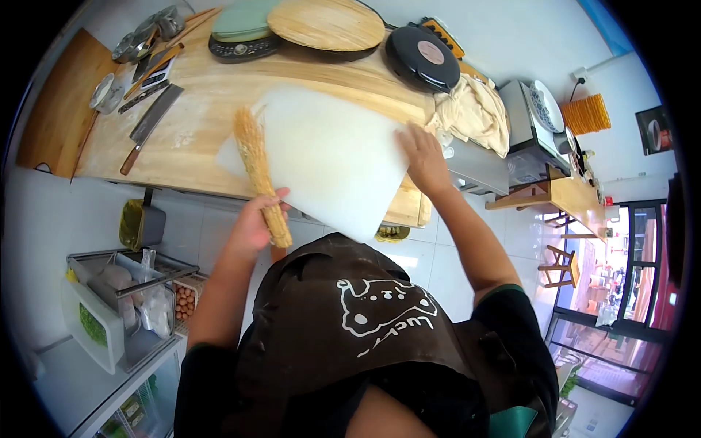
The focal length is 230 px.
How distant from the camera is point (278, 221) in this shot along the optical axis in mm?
418

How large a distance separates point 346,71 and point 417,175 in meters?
0.44

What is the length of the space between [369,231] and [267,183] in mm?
219

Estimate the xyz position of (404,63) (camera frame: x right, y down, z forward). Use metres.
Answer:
(0.204, -0.539, 0.559)

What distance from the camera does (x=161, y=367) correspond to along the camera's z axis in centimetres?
70.2

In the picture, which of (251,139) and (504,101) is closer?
(251,139)

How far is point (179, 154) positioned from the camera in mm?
495

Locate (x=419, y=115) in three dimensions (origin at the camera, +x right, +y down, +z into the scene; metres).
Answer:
(0.243, -0.354, 0.599)

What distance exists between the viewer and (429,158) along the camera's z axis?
39.5 centimetres

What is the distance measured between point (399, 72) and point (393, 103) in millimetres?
123

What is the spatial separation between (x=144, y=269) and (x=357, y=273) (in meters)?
1.12

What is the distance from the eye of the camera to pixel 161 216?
1.19 metres

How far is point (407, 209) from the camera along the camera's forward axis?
1.942 feet

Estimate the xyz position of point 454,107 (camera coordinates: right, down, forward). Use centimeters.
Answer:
(37.9, -40.9, 59.9)

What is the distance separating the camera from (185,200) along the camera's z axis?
1.21 m

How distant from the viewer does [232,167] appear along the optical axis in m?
0.51

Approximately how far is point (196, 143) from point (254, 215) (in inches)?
13.71

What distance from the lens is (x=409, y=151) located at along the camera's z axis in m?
0.43

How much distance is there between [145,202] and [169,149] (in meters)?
1.06
